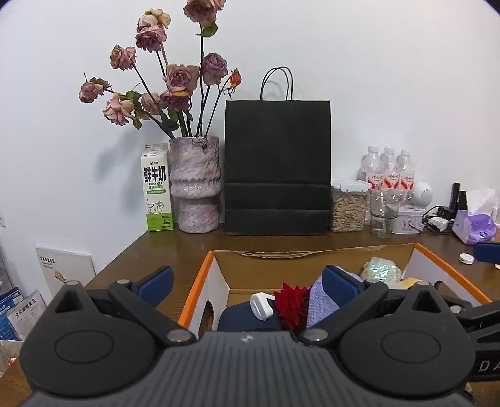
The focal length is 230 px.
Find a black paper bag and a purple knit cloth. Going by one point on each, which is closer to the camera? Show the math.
Black paper bag: pixel (278, 144), depth: about 51.6 cm
Purple knit cloth: pixel (322, 306), depth: about 18.7 cm
Comparison: 18.7 < 51.6
Closer: purple knit cloth
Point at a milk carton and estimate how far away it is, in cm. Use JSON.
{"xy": [153, 160], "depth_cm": 55.0}
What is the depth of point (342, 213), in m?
0.547
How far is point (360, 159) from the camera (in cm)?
61.0
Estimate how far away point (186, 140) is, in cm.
50.6
